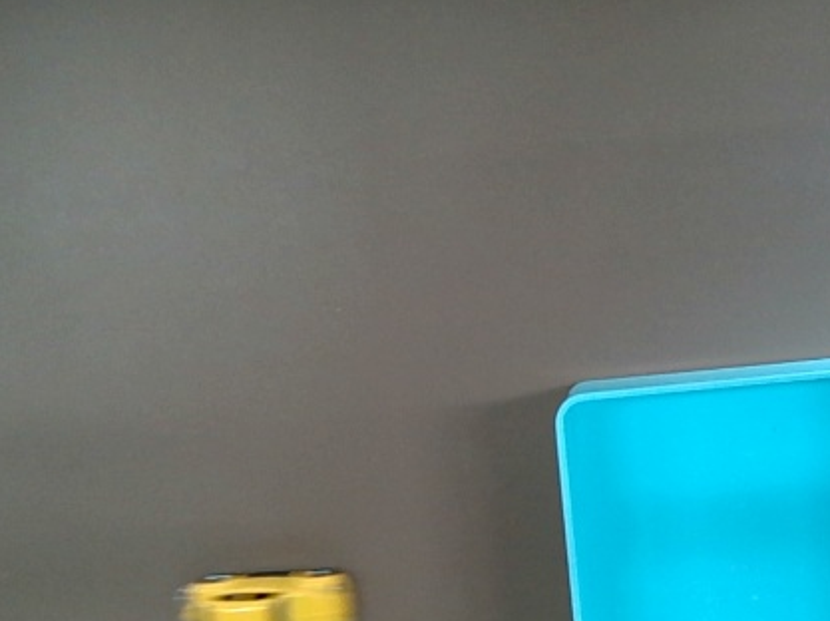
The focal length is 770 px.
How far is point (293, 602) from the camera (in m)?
0.502
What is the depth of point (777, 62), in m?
0.446
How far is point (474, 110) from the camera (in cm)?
45.7
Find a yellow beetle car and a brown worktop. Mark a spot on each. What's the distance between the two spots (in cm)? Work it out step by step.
Yellow beetle car: at (269, 612), depth ≈ 49.9 cm
Brown worktop: at (369, 168), depth ≈ 46.5 cm
Gap across the image ≈ 28.6 cm
Depth gap = 49.9 - 46.5 = 3.4 cm
Total distance = √(gap across the image² + depth gap²) = √(28.6² + 3.4²) = 28.8 cm
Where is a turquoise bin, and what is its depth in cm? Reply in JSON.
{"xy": [795, 588], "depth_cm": 50.4}
